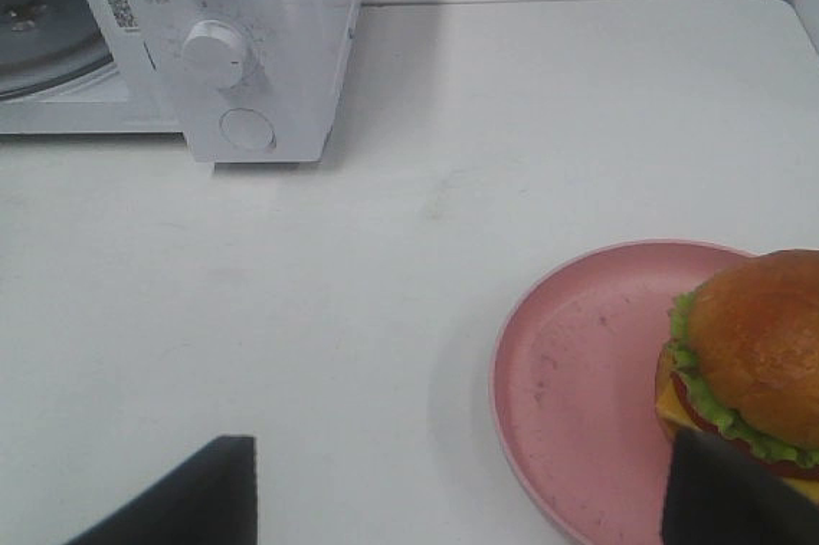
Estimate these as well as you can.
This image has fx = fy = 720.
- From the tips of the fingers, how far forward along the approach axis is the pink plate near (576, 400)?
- approximately 25.0 cm
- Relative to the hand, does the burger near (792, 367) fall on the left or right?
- right
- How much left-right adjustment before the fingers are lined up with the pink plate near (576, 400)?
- right 6.9 cm
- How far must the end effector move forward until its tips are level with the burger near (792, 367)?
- approximately 16.5 cm
